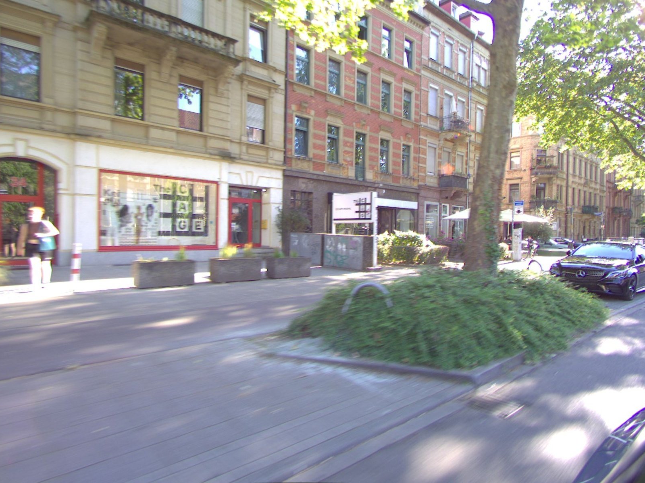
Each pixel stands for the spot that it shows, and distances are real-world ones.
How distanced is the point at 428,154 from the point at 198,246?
17.9 meters

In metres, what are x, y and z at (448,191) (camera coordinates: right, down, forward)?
(8.85, -3.41, 28.61)

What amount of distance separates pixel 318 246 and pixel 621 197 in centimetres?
6621

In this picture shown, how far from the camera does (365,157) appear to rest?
23.7 metres

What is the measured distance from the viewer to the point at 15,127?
39.2ft

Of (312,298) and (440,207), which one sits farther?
(440,207)

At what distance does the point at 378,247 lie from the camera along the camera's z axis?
17875mm

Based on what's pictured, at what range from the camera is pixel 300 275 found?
12.2 metres

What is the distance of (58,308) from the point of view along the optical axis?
662cm

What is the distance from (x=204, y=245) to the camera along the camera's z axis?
1643cm

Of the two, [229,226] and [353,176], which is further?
[353,176]

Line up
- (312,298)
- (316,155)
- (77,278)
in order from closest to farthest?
(312,298), (77,278), (316,155)

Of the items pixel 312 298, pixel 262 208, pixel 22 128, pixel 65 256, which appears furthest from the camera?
pixel 262 208

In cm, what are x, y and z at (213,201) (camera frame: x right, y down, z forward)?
(-478, -169, 1723)

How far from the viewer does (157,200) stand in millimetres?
15702

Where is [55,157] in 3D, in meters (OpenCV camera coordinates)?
(-8.88, -2.71, 12.84)

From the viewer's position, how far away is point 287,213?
60.8 ft

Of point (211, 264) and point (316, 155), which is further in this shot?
point (316, 155)

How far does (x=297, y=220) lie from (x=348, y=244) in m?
3.87

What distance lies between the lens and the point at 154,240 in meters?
15.6

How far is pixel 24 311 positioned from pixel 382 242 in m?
14.4

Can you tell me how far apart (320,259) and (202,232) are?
544 centimetres

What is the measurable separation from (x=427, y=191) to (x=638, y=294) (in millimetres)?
18173
